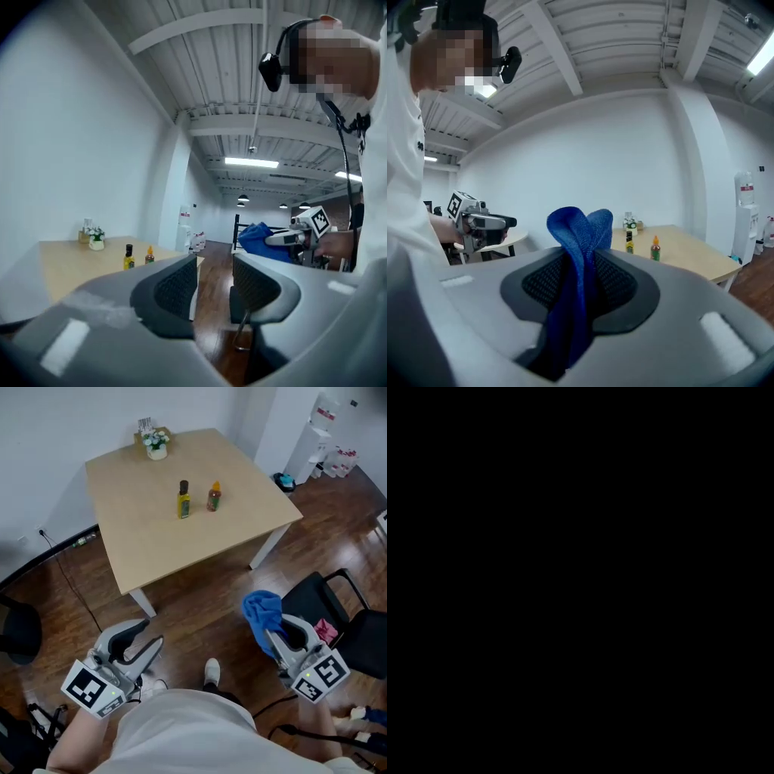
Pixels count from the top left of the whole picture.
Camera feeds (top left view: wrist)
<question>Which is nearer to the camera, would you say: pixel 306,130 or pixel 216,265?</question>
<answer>pixel 306,130</answer>
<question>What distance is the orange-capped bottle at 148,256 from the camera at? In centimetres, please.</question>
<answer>approx. 62cm</answer>
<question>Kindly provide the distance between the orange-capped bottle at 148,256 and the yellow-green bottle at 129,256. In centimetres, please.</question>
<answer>approx. 15cm</answer>
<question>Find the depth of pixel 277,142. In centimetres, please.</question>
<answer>approx. 205cm</answer>
